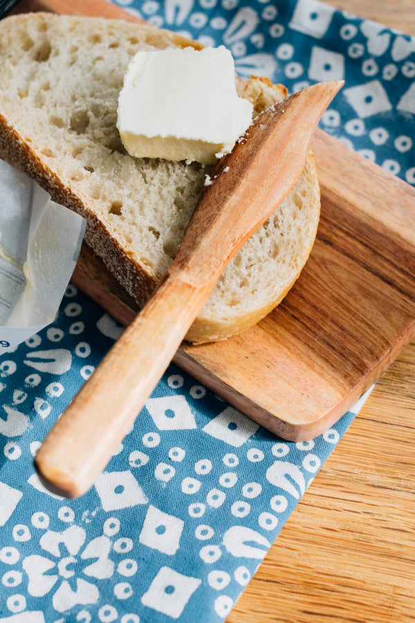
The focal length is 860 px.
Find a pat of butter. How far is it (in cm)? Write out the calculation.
Position in the image: (182, 105)
Edge pixels: (118, 108), (250, 102)
Apparent size = √((250 - 118)² + (108 - 102)²) = 132 px
Actual size ≈ 4.8 cm
Depth = focal length × actual size / apparent size = 860 × 4.8 / 132 = 31.3 cm
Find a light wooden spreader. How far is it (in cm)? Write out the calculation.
Position in the image: (183, 288)
Edge pixels: (52, 489), (332, 80)
Apparent size = √((332 - 52)² + (489 - 80)²) = 496 px
Actual size ≈ 16.1 cm
Depth = focal length × actual size / apparent size = 860 × 16.1 / 496 = 27.9 cm
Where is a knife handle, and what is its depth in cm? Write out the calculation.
Position in the image: (117, 389)
Edge pixels: (49, 489), (190, 281)
Apparent size = √((190 - 49)² + (489 - 281)²) = 251 px
Actual size ≈ 7.3 cm
Depth = focal length × actual size / apparent size = 860 × 7.3 / 251 = 25.0 cm
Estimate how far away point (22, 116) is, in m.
0.343
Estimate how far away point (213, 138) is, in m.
0.309
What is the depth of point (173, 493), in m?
0.302
